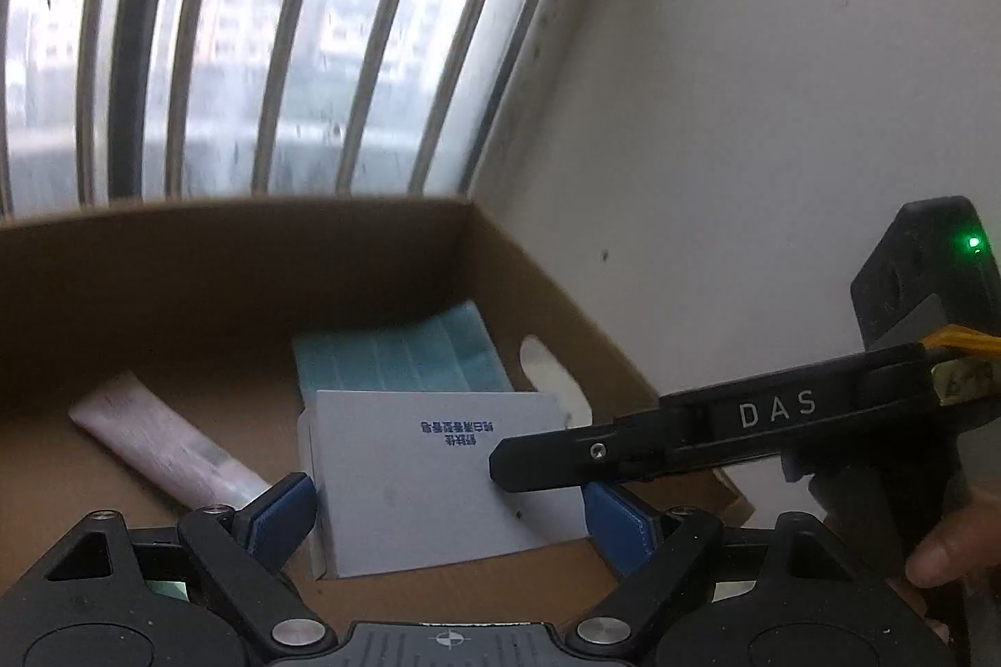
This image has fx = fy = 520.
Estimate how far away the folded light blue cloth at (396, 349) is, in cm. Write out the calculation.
Actual span: about 13.6 cm
Opposite edges: (294, 353), (494, 346)
Span in pixels = sqrt((494 - 294)^2 + (353 - 346)^2) = 200 px
Distance from the camera = focal length * actual span / span in pixels = 520 * 13.6 / 200 = 35.4 cm
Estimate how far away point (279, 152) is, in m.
0.600
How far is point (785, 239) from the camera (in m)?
0.474
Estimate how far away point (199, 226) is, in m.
0.264
